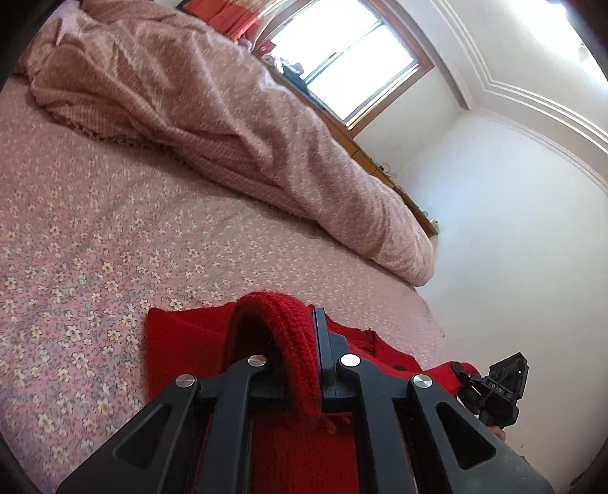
Query: Can you tell how far the spot at pixel (408,166) is from the camera (feet)?
Result: I'd say 8.6 ft.
Query: Can you tell how far the spot at pixel (263,127) is from the camera (feet)?
Result: I'd say 1.0 ft.
Query: Can you tell how far the spot at pixel (401,171) is from the camera (feet)?
Result: I'd say 8.8 ft.
Query: Can you tell how far the spot at pixel (213,170) is from the camera (feet)?
Result: I'd say 1.0 ft.
Query: Can you tell how far the spot at pixel (431,192) is from the camera (feet)?
Result: I'd say 7.3 ft.
Query: Can you tell how far the spot at pixel (468,124) is from the camera (feet)?
Result: I'd say 6.9 ft.
